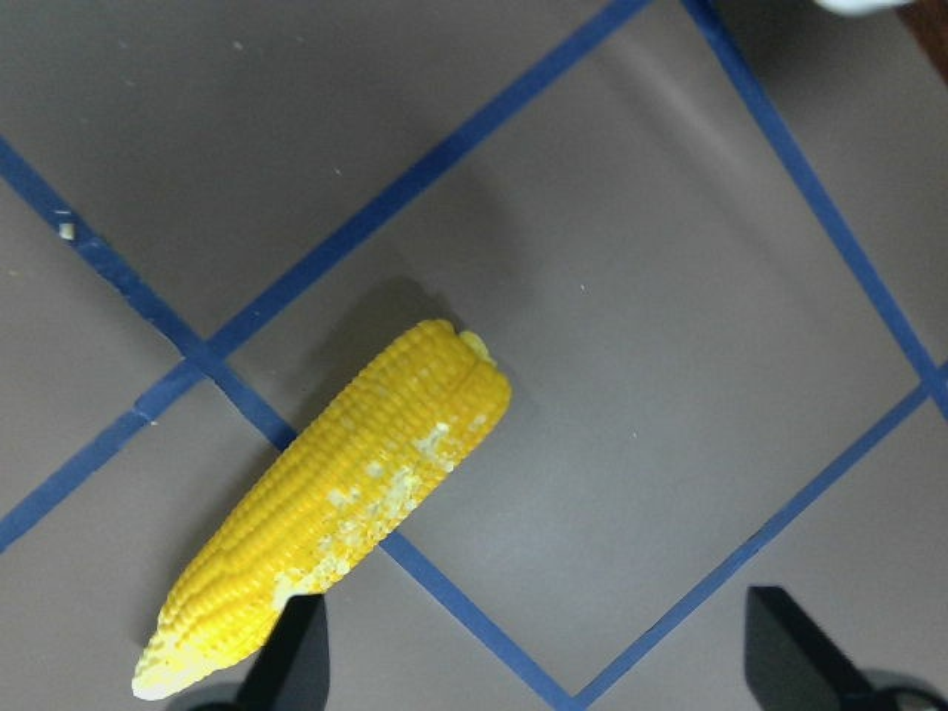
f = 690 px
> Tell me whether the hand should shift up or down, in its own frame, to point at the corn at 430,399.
Up.
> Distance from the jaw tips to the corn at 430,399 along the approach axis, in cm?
8.6 cm.
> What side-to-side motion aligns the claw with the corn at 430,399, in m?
Left 0.030 m.
